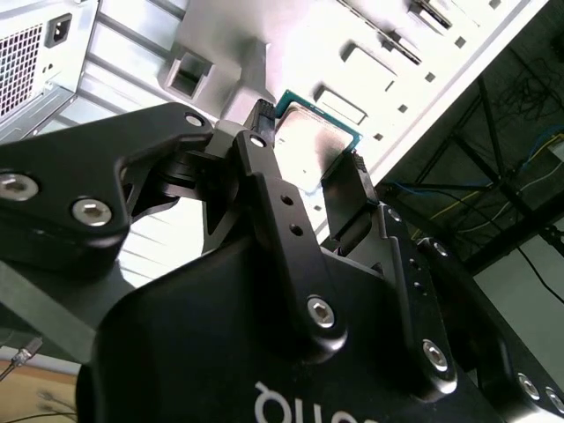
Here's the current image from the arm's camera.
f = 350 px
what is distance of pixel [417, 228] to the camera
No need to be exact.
1.59 meters
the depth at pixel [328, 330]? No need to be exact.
0.07 meters
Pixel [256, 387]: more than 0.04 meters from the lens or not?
Yep
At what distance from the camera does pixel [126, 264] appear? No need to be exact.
0.51 meters
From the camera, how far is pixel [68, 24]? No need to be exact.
0.29 meters
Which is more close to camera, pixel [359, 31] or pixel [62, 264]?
Pixel [62, 264]
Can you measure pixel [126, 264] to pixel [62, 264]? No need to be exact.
0.49 meters
